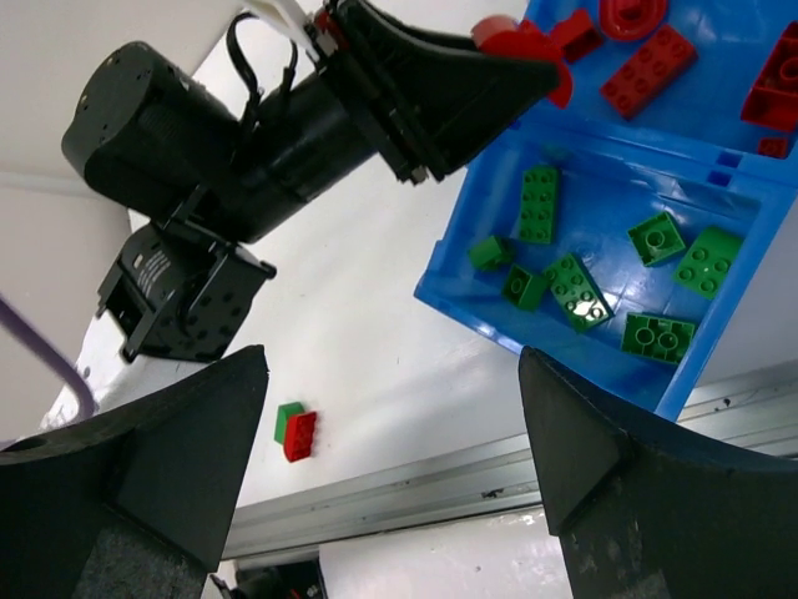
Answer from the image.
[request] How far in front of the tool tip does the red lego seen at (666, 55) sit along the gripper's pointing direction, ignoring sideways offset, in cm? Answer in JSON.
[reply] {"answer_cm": 29}
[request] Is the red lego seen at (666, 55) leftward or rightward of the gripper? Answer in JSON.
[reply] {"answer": "right"}
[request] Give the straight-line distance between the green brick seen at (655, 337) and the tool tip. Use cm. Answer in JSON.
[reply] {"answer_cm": 29}
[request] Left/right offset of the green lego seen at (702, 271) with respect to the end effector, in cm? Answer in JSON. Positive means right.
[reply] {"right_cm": 21}
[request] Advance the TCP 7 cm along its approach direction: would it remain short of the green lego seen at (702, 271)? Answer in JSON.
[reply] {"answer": true}
